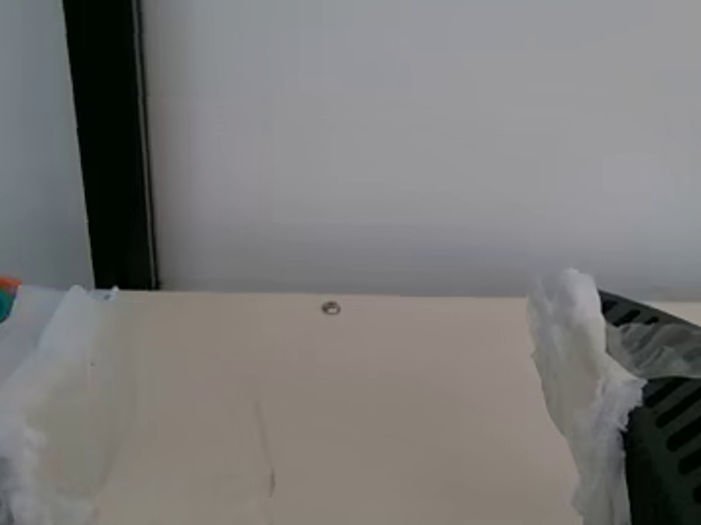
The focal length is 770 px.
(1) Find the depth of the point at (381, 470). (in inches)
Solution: I'd estimate 16.4 in.
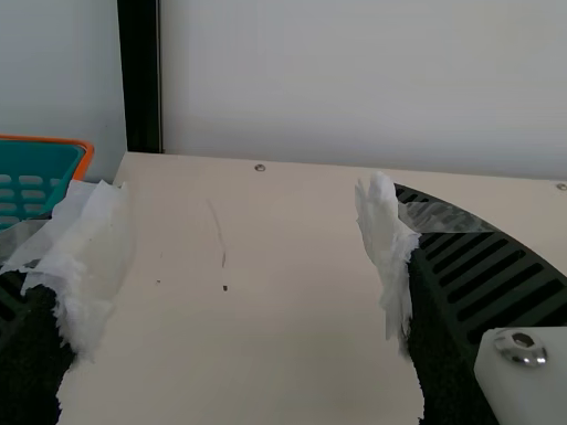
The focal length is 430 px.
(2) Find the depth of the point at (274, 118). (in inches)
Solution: I'd estimate 22.8 in.
